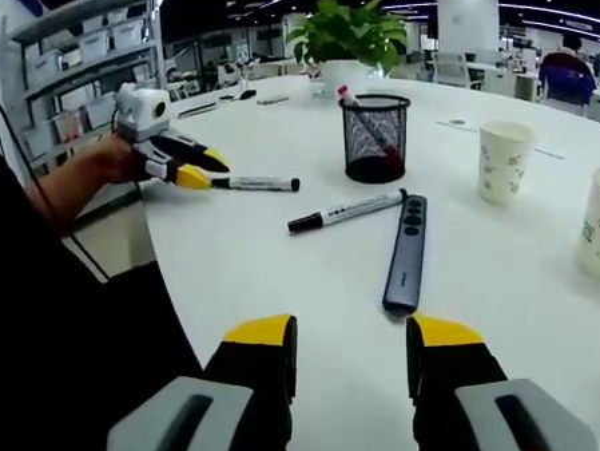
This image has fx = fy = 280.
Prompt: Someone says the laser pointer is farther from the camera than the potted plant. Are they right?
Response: no

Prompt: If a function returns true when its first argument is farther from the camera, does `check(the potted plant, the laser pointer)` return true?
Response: yes

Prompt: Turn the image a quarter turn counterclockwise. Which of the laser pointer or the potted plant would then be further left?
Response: the potted plant

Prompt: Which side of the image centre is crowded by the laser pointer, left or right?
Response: right

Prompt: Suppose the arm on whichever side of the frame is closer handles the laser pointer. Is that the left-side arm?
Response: no

